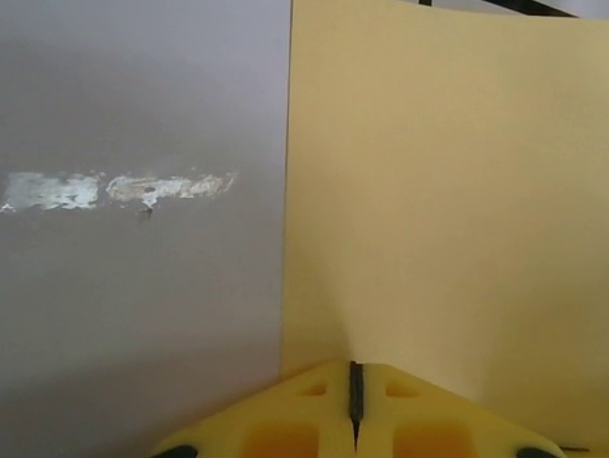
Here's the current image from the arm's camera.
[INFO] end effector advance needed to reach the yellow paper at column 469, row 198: 1.2 inches
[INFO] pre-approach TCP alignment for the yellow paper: Right: 0.9 inches, up: 0.9 inches
